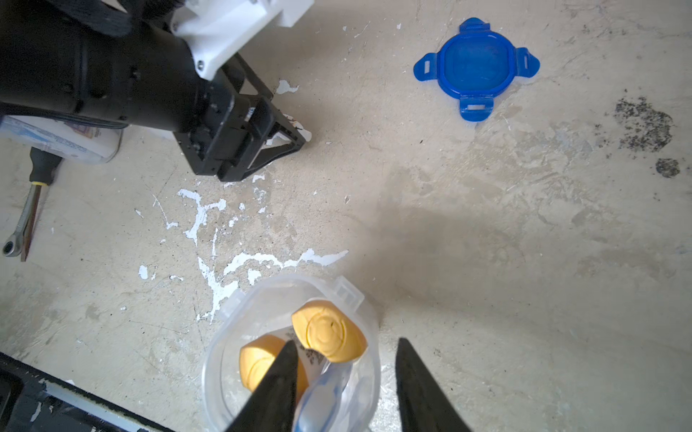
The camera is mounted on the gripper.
what's the side-to-side gap from the fingers to the blue clip lid 145 mm to the right
How far should the fingers shift up or down, in the wrist frame, to be in line with the blue clip lid? 104 mm up
would 140 mm of forward travel leave the gripper short of the blue clip lid Yes
